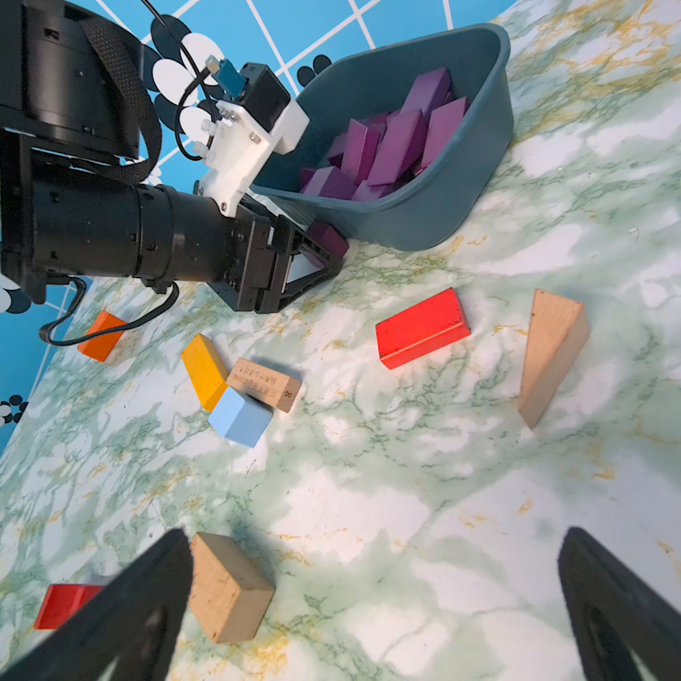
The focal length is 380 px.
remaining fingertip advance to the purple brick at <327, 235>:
27 cm
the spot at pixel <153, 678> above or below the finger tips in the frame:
Below
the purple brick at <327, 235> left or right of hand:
Left
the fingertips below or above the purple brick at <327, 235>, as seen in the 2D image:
Below
